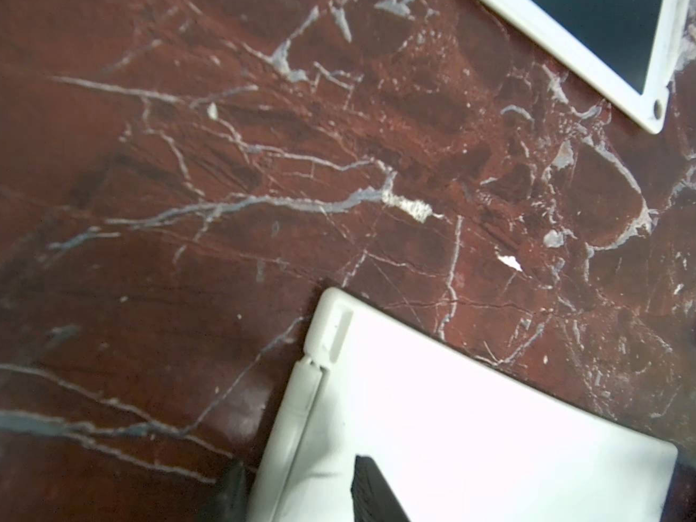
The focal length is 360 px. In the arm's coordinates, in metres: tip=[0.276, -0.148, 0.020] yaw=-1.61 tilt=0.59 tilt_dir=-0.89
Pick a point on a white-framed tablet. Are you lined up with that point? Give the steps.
White-framed tablet: at (599, 6)
Where the gripper would land: (289, 458)
Error right in the picture: about 0.131 m
Error up in the picture: about 0.142 m
Picture right, in the arm's axes = (cos(yaw), sin(yaw)) = (cos(-1.61), sin(-1.61)) = (-0.039, -0.999)
Picture up, in the arm's axes = (-sin(yaw), cos(yaw)) = (0.999, -0.039)
Move = error right * picture right + error up * picture up = 0.131 * (-0.039, -0.999) + 0.142 * (0.999, -0.039) = (0.137, -0.136) m
New position = tip + move = (0.276, -0.148) + (0.137, -0.136) = (0.413, -0.284) m
Length of the move = sqrt(0.137^2 + (-0.136)^2) = 0.193 m
Lined up (within 0.02 m)? 0.193 >= 0.02, so no
